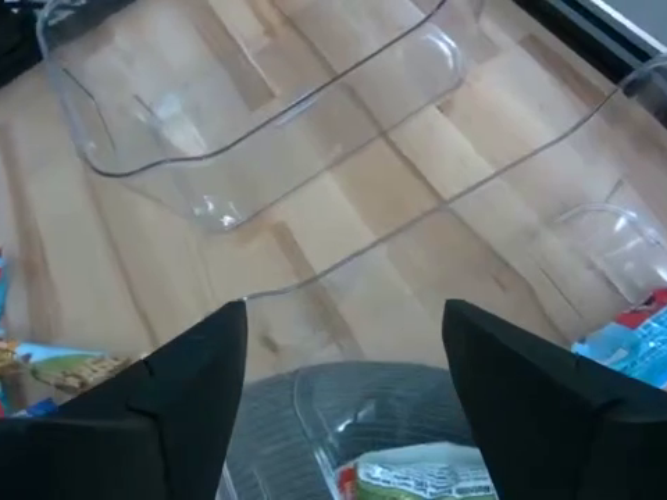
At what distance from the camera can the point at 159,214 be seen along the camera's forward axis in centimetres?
33.7

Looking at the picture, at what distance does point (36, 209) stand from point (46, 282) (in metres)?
0.07

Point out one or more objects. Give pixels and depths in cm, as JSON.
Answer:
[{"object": "green bar", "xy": [420, 471], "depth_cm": 22.2}]

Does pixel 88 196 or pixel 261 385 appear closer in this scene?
pixel 261 385

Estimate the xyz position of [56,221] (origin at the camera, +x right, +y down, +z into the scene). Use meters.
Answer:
(-0.225, -0.023, 0.355)

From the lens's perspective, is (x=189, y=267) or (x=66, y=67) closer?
(x=189, y=267)

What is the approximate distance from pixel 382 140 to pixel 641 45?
17.0cm

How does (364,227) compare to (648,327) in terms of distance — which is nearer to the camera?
(648,327)

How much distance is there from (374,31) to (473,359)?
328 mm

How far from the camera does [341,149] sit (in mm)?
325

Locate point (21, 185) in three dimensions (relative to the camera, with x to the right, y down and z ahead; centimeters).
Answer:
(-27.0, -5.6, 37.7)

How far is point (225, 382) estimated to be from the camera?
0.09 meters

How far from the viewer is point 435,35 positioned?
34.2 cm

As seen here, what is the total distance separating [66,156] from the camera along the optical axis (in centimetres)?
37.8

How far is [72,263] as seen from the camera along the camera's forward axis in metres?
0.34

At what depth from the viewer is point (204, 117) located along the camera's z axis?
0.36 meters

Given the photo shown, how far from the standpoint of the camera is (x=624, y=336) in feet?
0.73

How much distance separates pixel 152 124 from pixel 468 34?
0.26 m
